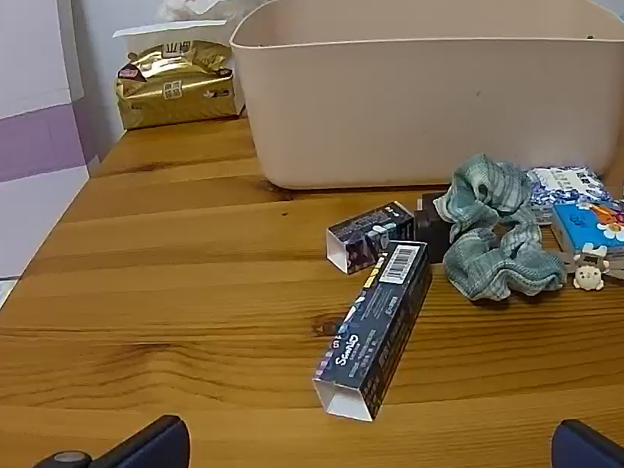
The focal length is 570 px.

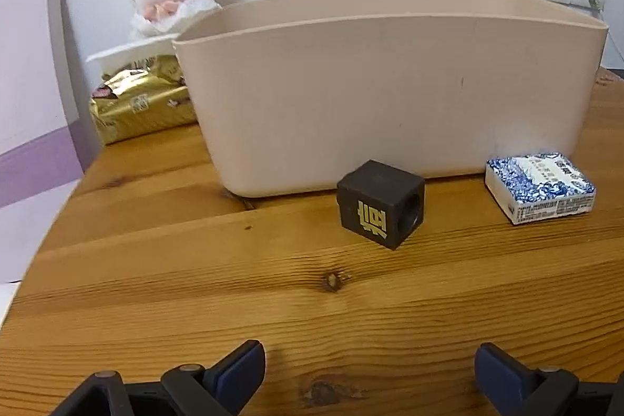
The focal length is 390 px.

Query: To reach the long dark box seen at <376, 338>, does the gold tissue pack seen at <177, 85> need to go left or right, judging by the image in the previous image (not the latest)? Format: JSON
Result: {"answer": "right"}
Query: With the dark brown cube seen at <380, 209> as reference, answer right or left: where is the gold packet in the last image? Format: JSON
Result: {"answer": "left"}
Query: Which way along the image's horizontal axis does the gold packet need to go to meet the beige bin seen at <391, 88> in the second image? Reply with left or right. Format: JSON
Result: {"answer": "right"}
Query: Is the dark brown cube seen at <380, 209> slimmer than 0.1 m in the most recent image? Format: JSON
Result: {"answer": true}
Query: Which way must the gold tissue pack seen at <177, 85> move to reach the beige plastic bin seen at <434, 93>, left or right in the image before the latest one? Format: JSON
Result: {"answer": "right"}
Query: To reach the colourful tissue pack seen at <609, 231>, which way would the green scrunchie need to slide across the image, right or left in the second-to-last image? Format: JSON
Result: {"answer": "right"}
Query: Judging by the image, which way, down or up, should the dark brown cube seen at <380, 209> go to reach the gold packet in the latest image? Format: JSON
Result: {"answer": "up"}
